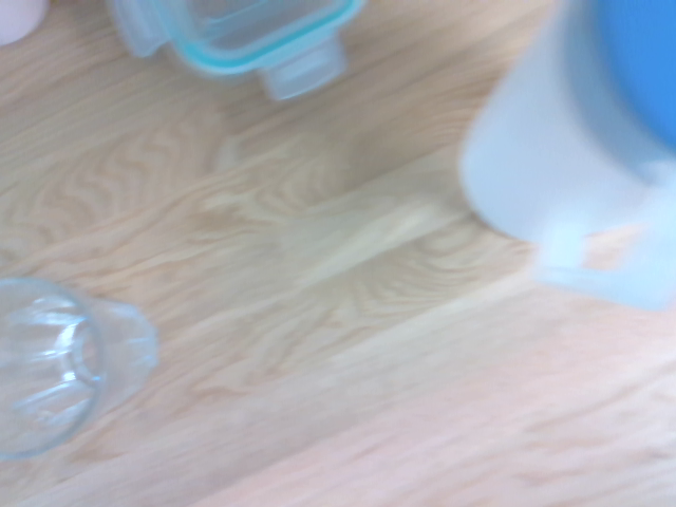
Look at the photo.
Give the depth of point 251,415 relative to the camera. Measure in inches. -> 17.3 in
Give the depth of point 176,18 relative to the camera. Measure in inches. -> 15.4 in
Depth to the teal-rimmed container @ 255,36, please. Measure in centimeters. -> 39.4 cm
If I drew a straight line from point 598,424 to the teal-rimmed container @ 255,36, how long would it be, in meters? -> 0.342 m
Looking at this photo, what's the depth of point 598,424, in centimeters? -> 44.3 cm
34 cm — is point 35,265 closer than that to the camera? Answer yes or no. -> No
